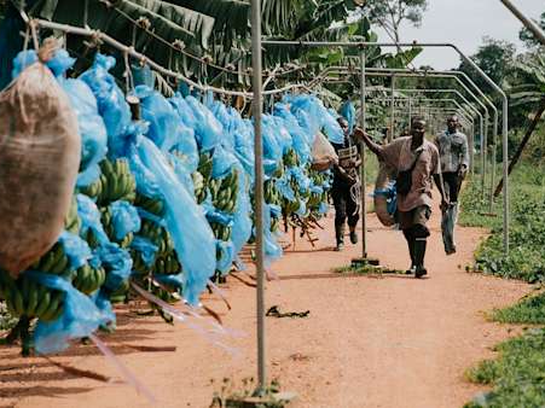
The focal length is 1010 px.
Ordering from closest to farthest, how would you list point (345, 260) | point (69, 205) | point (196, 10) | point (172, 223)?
point (69, 205) → point (172, 223) → point (196, 10) → point (345, 260)

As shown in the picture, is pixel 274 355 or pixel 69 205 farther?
pixel 274 355

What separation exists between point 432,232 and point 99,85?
14456mm

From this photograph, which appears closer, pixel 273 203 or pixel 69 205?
pixel 69 205

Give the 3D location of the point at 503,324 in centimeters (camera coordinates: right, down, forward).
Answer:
(219, 114, 962)

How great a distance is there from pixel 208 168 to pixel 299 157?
4.63m

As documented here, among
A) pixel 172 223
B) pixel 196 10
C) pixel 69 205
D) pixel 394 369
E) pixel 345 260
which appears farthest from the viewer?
pixel 345 260

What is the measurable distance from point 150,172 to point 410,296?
5.87 meters

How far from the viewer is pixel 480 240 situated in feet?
58.1

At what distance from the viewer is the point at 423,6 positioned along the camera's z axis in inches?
2525

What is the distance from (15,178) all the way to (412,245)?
907 centimetres

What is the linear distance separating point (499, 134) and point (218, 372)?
131 ft

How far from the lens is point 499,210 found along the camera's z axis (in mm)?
24630

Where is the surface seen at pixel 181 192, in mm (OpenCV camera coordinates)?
(-543, -69, 6071)

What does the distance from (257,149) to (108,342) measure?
303cm

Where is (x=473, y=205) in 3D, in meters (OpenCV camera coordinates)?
(5.15, 0.05, 26.08)

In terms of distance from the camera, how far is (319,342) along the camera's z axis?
8.75 meters

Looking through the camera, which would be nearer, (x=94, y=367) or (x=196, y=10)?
(x=94, y=367)

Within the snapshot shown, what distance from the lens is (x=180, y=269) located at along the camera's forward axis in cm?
683

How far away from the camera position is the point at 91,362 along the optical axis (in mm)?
8147

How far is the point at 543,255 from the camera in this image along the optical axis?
555 inches

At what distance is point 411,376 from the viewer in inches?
297

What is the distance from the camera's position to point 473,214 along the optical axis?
2356 cm
